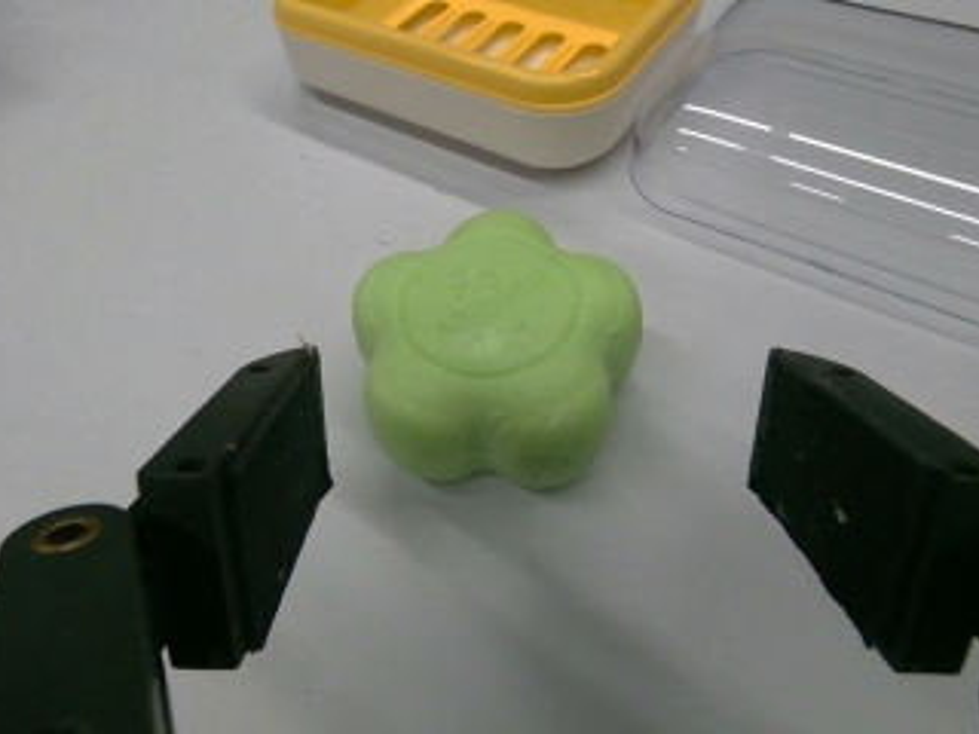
With the gripper opened to 3.6 cm, will the green flower-shaped soap @ (494, 316) fit between the fingers? Yes or no?
No
Which lies at a shorter distance from the camera: the yellow rectangular plastic dish @ (530, 77) or the green flower-shaped soap @ (494, 316)?
green flower-shaped soap
Measure the straight-line distance from the green flower-shaped soap @ (494, 316) to the yellow rectangular plastic dish @ (530, 77). Measure in cm. A rough figure will do. Digits only.
8
